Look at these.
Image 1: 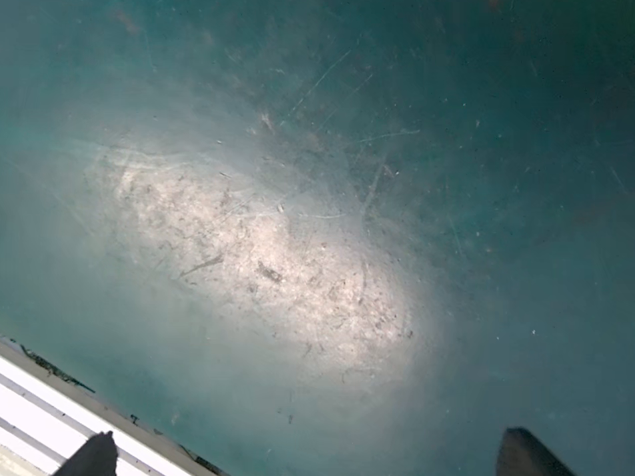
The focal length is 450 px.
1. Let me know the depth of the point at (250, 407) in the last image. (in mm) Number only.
270
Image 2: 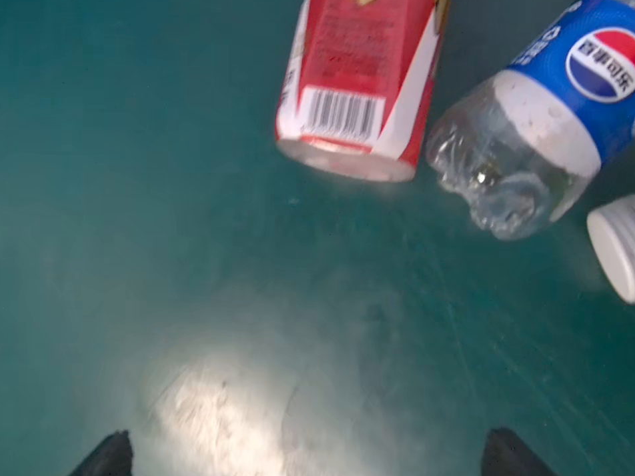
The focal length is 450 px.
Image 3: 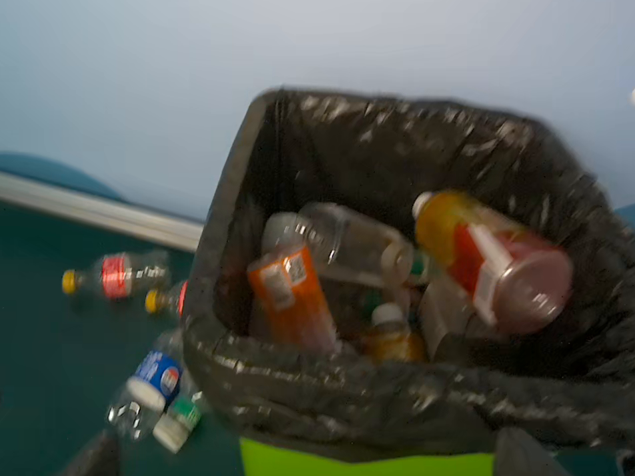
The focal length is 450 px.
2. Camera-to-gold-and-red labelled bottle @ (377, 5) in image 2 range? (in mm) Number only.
177
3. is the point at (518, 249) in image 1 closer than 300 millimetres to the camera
Yes
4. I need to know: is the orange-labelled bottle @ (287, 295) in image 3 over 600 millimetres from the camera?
No
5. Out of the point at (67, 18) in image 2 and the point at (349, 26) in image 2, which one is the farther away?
point at (67, 18) in image 2
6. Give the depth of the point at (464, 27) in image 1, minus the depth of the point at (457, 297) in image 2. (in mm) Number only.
-38
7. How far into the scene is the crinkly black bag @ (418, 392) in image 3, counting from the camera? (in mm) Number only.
245
